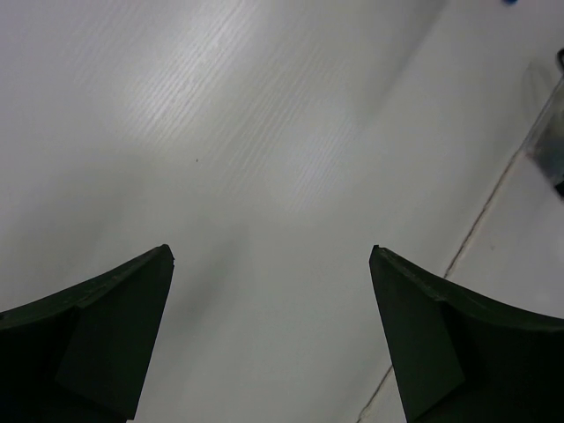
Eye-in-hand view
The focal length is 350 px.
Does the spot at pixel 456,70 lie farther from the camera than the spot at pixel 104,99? Yes
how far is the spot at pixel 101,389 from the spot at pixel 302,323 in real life 10.7 in
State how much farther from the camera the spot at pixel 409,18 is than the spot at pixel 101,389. 9.7 in
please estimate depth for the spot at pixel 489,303 3.3 in
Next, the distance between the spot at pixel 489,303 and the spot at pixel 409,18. 13.4 in
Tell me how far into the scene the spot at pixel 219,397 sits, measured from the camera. 12.7 in
